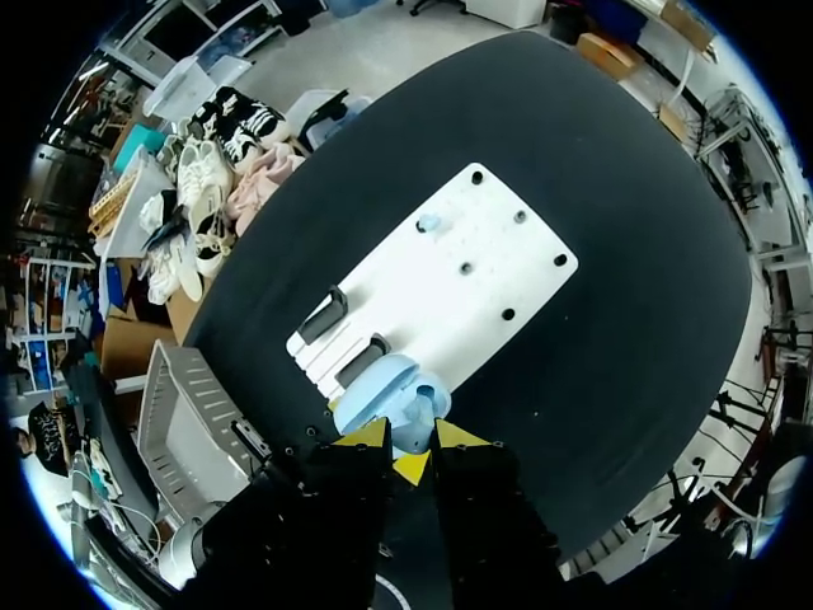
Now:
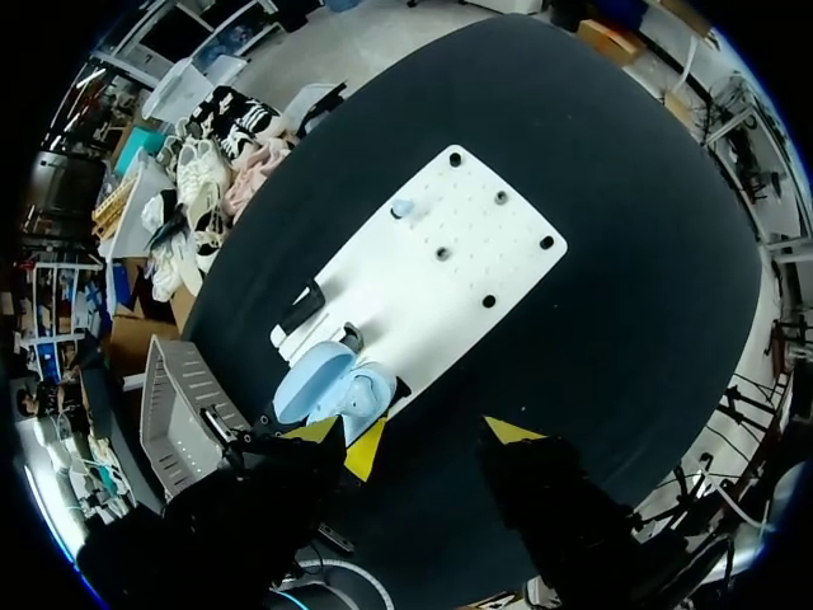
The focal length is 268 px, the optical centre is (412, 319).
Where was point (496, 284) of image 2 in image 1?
[514, 297]
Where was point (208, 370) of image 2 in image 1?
[215, 377]
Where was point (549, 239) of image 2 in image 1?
[562, 257]
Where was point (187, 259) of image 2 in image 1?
[186, 262]
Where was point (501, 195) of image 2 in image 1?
[520, 214]
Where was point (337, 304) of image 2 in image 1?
[359, 313]
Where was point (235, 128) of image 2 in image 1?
[240, 131]
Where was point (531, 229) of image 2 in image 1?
[547, 247]
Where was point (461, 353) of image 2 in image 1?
[482, 363]
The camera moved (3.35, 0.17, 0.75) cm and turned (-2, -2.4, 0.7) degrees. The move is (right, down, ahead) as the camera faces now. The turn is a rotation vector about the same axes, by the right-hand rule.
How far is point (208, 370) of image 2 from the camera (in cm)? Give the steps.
Match in image 1: (215, 377)
Lens distortion: too large to triangulate
Estimated depth ≈ 31.7 cm
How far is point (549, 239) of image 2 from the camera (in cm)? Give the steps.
Match in image 1: (562, 257)
Lens distortion: too large to triangulate
Estimated depth ≈ 21.9 cm
